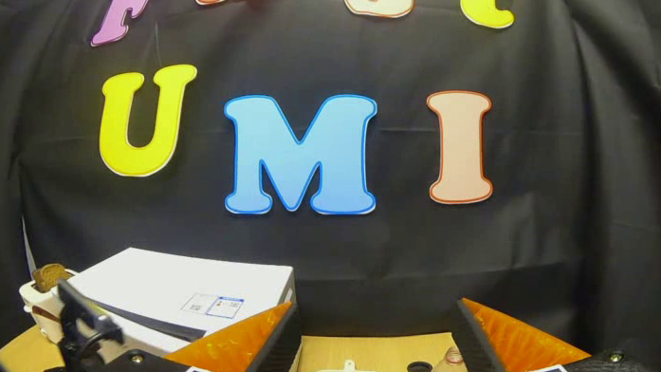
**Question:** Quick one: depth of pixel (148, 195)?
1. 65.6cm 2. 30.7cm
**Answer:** 1. 65.6cm

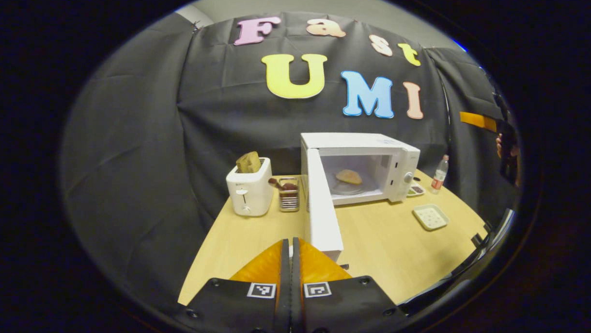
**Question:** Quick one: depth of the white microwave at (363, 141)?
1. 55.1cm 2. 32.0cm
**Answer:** 1. 55.1cm

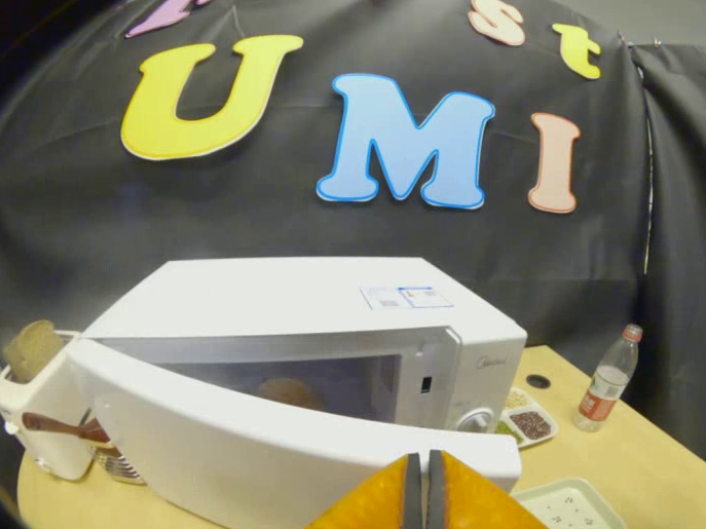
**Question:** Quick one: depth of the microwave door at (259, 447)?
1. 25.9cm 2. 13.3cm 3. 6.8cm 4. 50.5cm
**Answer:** 2. 13.3cm

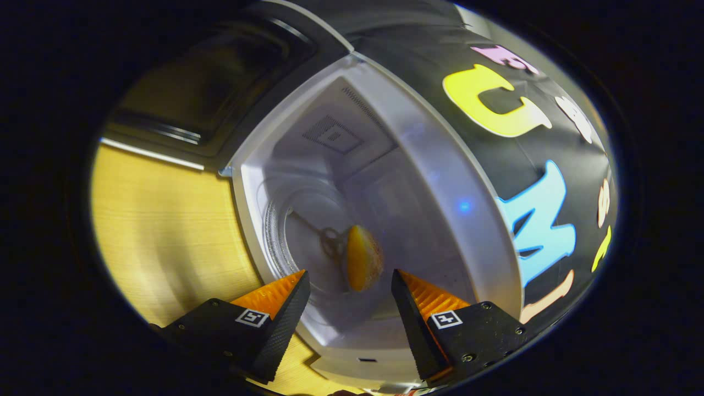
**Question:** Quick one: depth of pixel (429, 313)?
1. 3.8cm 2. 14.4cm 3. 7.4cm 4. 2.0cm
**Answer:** 3. 7.4cm

